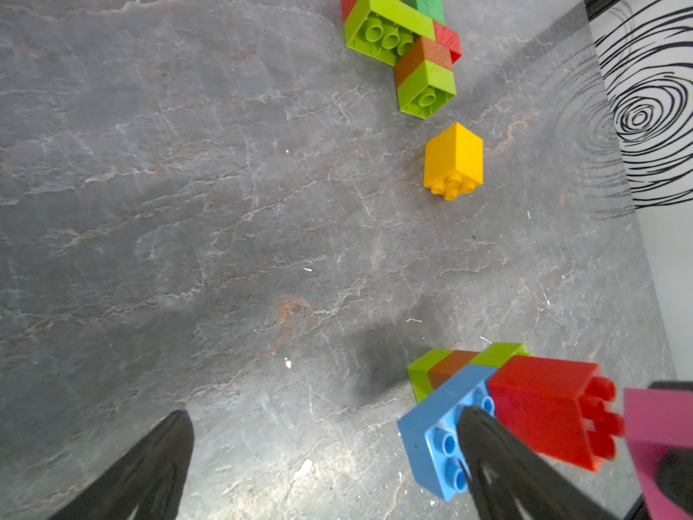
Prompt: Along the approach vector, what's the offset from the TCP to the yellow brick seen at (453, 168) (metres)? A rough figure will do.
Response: 0.16

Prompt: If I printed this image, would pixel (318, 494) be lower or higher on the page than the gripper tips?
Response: lower

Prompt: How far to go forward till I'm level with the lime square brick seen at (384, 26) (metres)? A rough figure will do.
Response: 0.21

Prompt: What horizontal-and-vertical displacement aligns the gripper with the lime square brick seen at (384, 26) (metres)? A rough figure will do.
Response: 0.05 right; 0.14 up

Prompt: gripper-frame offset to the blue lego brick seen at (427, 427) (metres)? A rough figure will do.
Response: 0.05 right; 0.04 down; 0.03 forward

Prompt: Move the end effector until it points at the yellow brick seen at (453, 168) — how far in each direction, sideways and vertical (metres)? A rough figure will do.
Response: 0.10 right; 0.05 up

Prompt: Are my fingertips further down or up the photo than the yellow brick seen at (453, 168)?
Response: down

